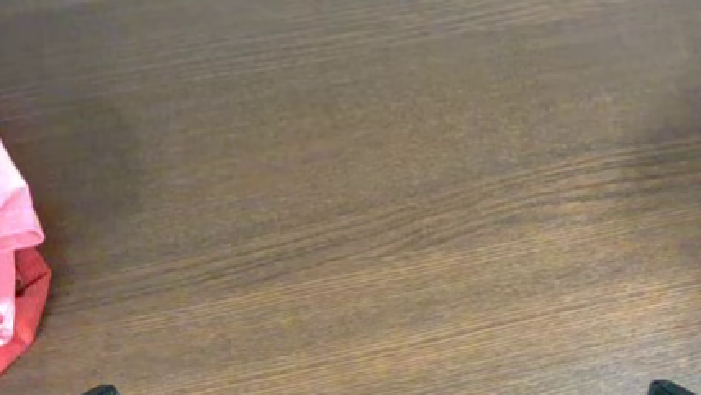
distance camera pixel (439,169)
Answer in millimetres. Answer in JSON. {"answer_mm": 382}
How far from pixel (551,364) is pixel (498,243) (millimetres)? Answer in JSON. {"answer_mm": 85}
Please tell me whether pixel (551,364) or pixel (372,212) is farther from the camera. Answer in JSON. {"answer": "pixel (372,212)"}
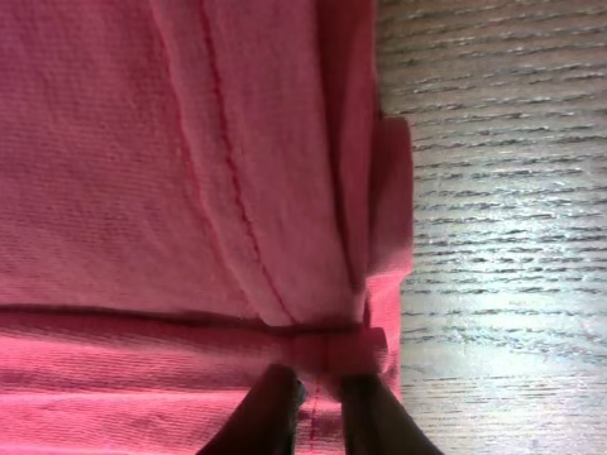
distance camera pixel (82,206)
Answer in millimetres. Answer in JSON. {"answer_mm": 76}
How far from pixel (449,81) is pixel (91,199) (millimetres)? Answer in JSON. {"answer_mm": 65}
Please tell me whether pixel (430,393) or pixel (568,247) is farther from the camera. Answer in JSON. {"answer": "pixel (430,393)"}
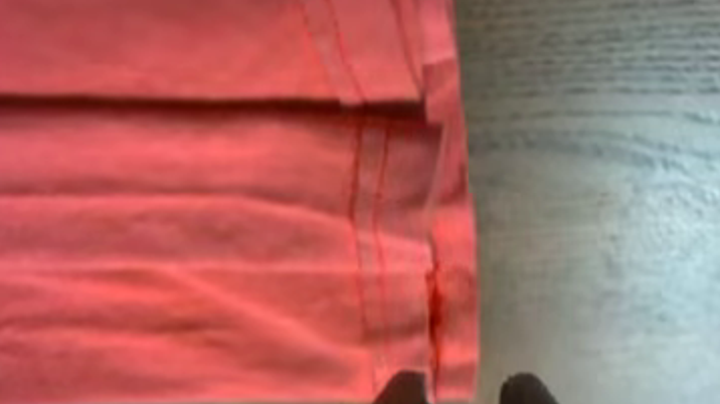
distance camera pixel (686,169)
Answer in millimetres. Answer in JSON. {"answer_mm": 163}
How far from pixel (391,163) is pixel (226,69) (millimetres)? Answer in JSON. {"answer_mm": 45}
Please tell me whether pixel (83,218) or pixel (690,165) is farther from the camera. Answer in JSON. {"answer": "pixel (83,218)"}
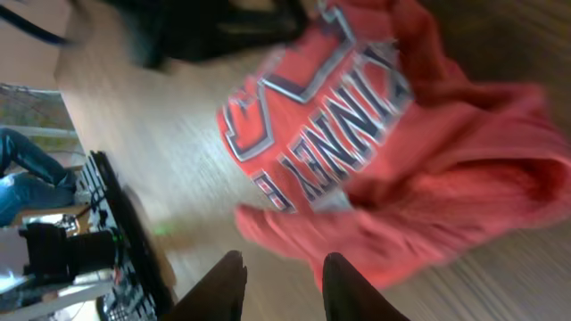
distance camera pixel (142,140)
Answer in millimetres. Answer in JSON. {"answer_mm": 473}
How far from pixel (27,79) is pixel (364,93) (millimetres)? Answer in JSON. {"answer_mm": 902}
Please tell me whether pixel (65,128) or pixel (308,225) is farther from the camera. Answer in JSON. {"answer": "pixel (65,128)"}
